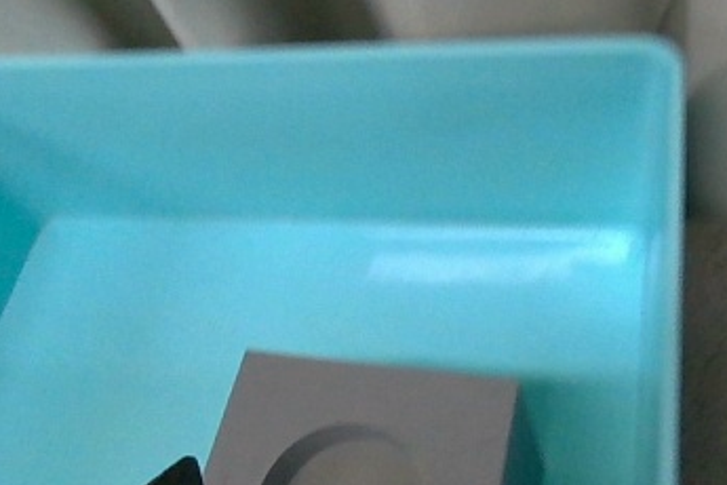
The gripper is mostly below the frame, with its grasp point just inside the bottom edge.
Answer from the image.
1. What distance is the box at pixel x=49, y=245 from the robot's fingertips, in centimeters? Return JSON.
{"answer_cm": 38.5}
